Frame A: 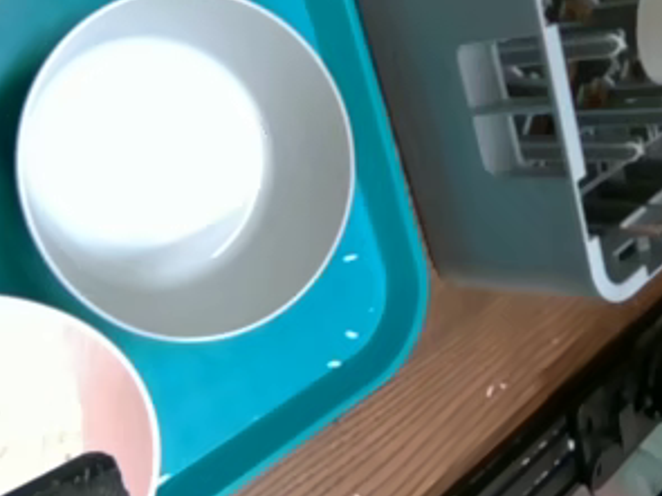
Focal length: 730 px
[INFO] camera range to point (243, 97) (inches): 12.0
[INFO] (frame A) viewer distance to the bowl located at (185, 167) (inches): 11.9
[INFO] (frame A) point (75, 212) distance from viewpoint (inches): 11.0
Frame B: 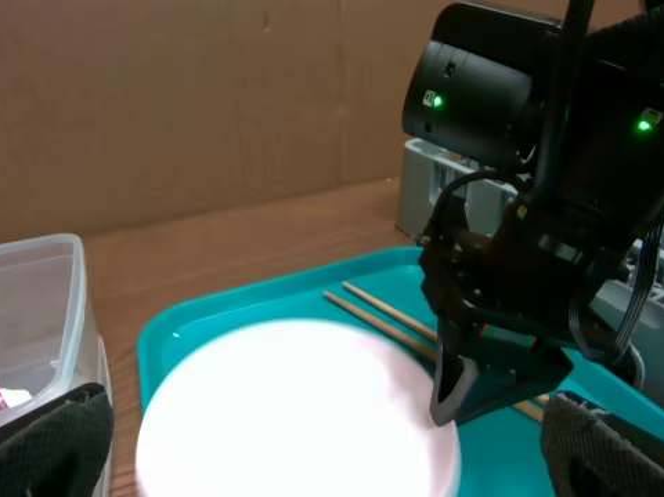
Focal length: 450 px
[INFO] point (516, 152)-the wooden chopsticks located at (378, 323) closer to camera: point (516, 152)
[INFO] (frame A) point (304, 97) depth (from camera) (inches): 11.6
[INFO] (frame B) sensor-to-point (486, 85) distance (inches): 7.8
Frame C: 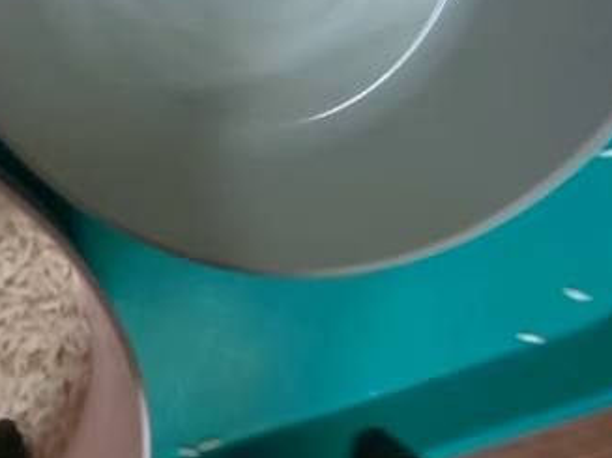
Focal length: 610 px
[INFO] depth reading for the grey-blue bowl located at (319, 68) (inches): 5.7
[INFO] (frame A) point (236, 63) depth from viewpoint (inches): 11.5
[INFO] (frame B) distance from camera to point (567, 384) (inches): 12.7
